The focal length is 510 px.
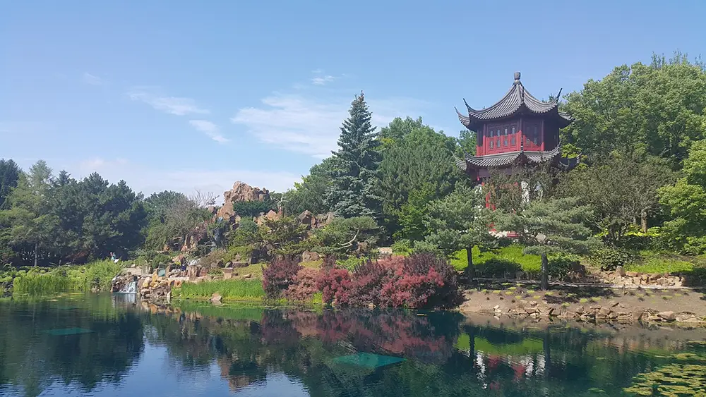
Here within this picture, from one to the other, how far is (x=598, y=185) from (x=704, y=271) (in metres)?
5.49

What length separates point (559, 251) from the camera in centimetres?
2034

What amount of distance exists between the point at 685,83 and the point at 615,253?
13.2 meters

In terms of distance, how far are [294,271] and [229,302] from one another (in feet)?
12.6

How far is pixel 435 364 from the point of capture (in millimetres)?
13359

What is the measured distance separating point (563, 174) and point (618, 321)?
1153 cm

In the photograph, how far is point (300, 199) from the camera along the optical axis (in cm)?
3919

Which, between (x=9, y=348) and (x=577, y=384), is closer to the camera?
(x=577, y=384)

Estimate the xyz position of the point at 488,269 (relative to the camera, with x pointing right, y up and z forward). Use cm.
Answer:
(639, -333, 2427)

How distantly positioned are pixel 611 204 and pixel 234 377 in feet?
61.8

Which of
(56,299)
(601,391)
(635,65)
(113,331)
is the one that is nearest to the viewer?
(601,391)

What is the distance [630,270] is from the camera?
22203mm

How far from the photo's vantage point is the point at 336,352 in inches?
568

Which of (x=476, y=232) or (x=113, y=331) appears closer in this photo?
(x=113, y=331)

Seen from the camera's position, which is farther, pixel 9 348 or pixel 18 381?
pixel 9 348

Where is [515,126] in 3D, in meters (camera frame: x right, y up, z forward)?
(10.03, 4.46, 31.80)

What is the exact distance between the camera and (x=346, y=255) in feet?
95.2

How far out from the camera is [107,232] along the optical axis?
44.0m

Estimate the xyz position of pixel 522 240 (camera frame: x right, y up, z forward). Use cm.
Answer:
(733, -181, 2228)

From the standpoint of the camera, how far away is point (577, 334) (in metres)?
16.7

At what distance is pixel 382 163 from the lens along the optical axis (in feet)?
118

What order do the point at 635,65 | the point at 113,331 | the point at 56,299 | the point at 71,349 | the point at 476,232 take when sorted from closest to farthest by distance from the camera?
the point at 71,349 → the point at 113,331 → the point at 476,232 → the point at 56,299 → the point at 635,65

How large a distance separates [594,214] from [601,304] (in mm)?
5246
